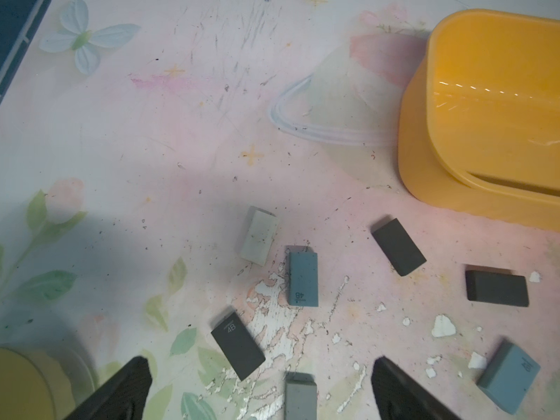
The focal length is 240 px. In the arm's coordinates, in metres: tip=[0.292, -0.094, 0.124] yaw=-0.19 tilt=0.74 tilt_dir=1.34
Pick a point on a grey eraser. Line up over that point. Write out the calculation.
Grey eraser: pixel (300, 394)
Spot straight below the gripper: (259, 319)
Error right in the picture ≈ 0.033 m
Error up in the picture ≈ -0.051 m
Picture right, in the arm's axes = (cos(yaw), sin(yaw)) = (cos(-0.19), sin(-0.19)) = (0.982, -0.189)
Picture up, in the arm's axes = (-sin(yaw), cos(yaw)) = (0.189, 0.982)
Move = error right × picture right + error up × picture up = 0.033 × (0.982, -0.189) + (-0.051) × (0.189, 0.982) = (0.023, -0.056) m
New position = tip + move = (0.292, -0.094) + (0.023, -0.056) = (0.315, -0.150) m
Length of the move = √(0.023² + (-0.056)²) = 0.061 m
Already lined up (within 0.02 m)? 0.061 ≥ 0.02, so no
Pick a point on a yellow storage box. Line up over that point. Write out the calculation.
Yellow storage box: pixel (515, 109)
Spot straight below the gripper: (259, 319)
Error right in the picture ≈ 0.275 m
Error up in the picture ≈ 0.196 m
Picture right, in the arm's axes = (cos(yaw), sin(yaw)) = (cos(-0.19), sin(-0.19)) = (0.982, -0.189)
Picture up, in the arm's axes = (-sin(yaw), cos(yaw)) = (0.189, 0.982)
Move = error right × picture right + error up × picture up = 0.275 × (0.982, -0.189) + 0.196 × (0.189, 0.982) = (0.307, 0.140) m
New position = tip + move = (0.292, -0.094) + (0.307, 0.140) = (0.599, 0.046) m
Length of the move = √(0.307² + 0.140²) = 0.337 m
Already lined up (within 0.02 m)? 0.337 ≥ 0.02, so no
